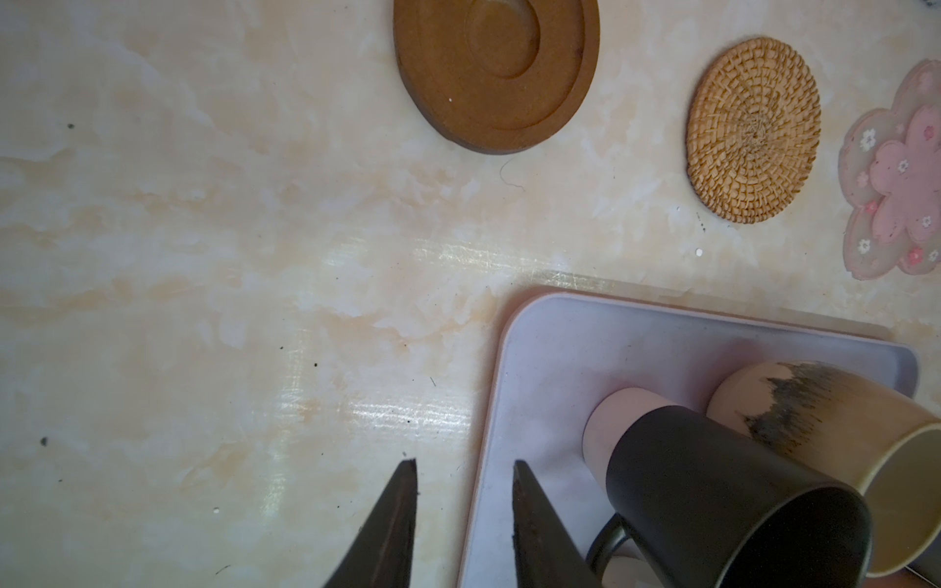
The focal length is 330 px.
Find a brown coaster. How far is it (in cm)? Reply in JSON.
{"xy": [498, 62], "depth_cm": 17.4}
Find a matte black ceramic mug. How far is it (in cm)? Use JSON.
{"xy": [730, 515], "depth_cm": 13.2}
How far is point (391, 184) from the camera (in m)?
0.177
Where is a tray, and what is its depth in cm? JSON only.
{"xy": [583, 346], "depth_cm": 21.5}
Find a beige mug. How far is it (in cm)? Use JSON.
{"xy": [831, 419], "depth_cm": 17.4}
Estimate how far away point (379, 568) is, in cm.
5.9
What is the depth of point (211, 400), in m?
0.173
